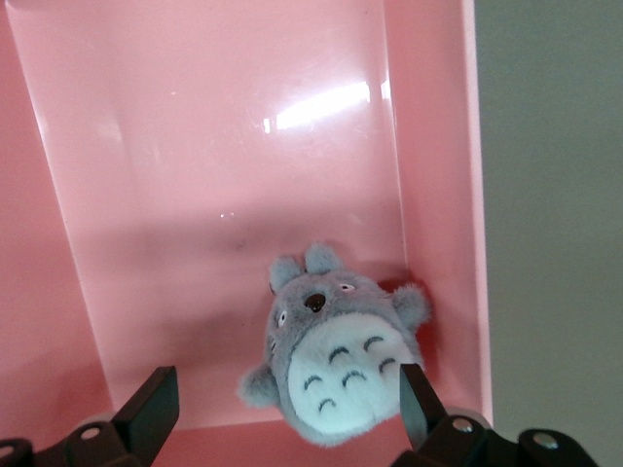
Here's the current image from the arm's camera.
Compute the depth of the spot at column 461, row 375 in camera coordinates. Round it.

18 centimetres

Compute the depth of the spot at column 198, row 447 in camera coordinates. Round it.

25 centimetres

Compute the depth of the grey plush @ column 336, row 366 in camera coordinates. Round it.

18 centimetres

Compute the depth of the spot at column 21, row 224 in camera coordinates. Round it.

21 centimetres

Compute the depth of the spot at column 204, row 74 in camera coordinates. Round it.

22 centimetres

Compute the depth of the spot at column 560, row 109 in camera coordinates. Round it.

22 centimetres

